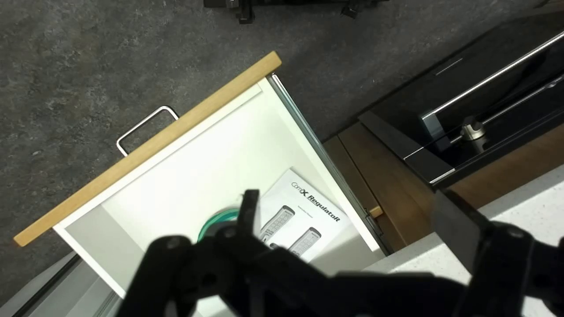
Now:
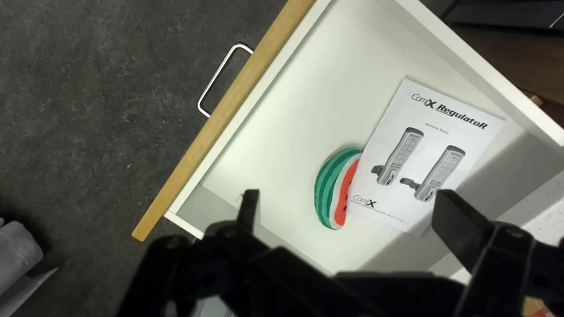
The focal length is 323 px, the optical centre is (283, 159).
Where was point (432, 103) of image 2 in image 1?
[305, 192]
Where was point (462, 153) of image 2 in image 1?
[319, 235]
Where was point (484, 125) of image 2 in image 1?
[338, 219]
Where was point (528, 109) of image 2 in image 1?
[355, 220]
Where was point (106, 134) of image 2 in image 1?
[22, 114]
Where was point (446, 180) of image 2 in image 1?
[303, 253]
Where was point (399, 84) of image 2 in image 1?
[284, 172]
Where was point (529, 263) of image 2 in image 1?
on the gripper
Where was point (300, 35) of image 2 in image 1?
[212, 121]
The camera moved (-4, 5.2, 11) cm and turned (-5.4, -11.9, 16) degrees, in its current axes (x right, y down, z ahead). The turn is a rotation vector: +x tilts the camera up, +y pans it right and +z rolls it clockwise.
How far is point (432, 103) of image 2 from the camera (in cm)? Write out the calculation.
Match in image 1: (305, 192)
Lens distortion: small
Without the rotation = (305, 192) rotated by (5.4, 11.9, -16) degrees = (378, 145)
Shift in x = 378 - 432 = -54 px
Pixels from centre = 378 - 283 = 95 px
Depth = (focal length × move right - pixels from centre × move ahead) / shift = (323 × (-4) - 95 × 11) / (-54) = (-1292 - 1045) / (-54) = -2337 / (-54) = 43.3 cm
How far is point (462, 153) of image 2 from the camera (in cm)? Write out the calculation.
Match in image 1: (319, 235)
Lens distortion: small
Without the rotation = (319, 235) rotated by (5.4, 11.9, -16) degrees = (404, 184)
Shift in x = 404 - 462 = -58 px
Pixels from centre = 404 - 283 = 121 px
Depth = (focal length × move right - pixels from centre × move ahead) / shift = (323 × (-4) - 121 × 11) / (-58) = (-1292 - 1331) / (-58) = -2623 / (-58) = 45.2 cm
